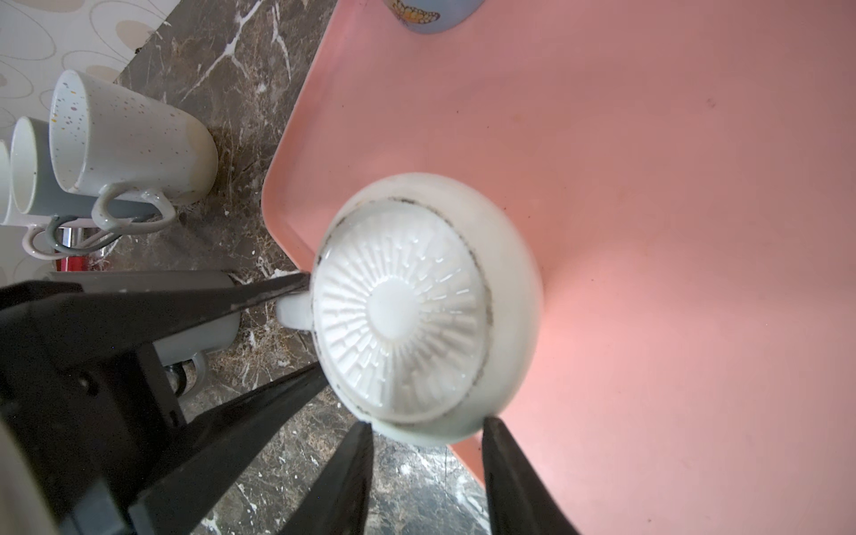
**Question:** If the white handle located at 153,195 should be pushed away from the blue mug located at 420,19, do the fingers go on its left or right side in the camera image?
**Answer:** Right

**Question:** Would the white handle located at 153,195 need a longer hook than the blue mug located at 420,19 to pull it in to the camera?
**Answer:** Yes

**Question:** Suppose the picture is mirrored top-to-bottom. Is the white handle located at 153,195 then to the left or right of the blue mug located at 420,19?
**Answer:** Left

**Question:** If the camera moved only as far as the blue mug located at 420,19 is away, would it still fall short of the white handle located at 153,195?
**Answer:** Yes

